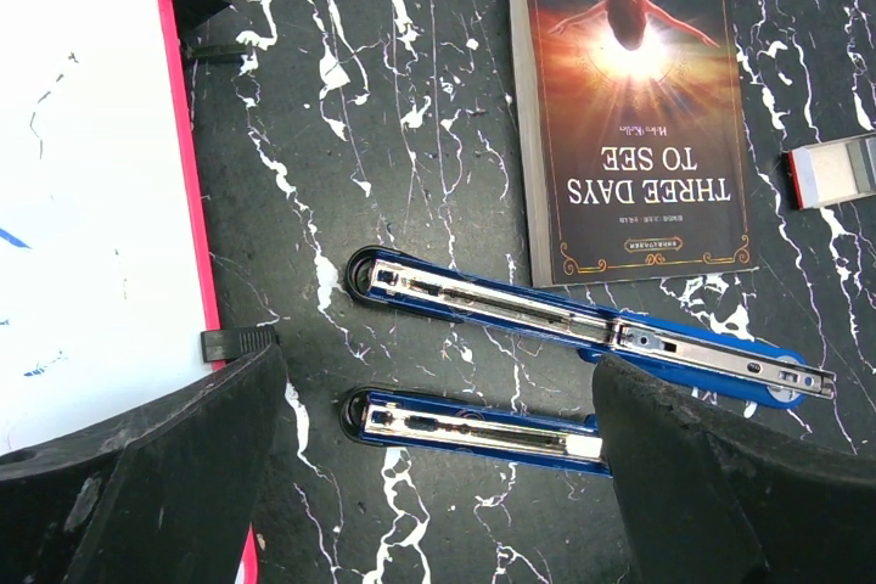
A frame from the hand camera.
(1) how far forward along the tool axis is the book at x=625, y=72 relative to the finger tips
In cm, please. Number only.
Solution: 20.8
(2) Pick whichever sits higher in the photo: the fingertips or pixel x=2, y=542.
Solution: the fingertips
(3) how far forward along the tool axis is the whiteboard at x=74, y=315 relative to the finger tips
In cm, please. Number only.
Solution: 3.0
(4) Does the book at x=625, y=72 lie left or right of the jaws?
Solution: right
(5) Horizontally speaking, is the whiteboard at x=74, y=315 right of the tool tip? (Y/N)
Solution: N
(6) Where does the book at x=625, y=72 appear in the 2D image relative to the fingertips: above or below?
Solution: above
